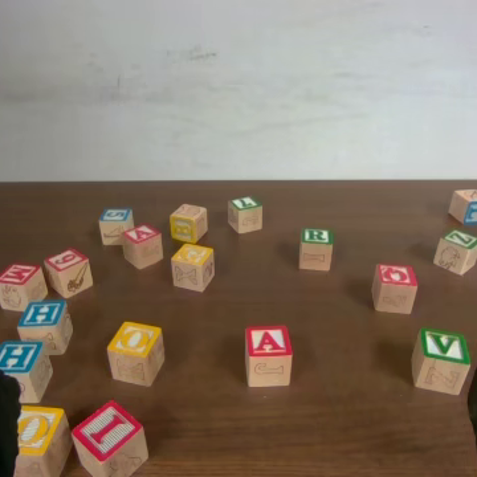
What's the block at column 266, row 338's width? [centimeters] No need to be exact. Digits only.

3

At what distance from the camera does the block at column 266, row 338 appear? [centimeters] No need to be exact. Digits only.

31

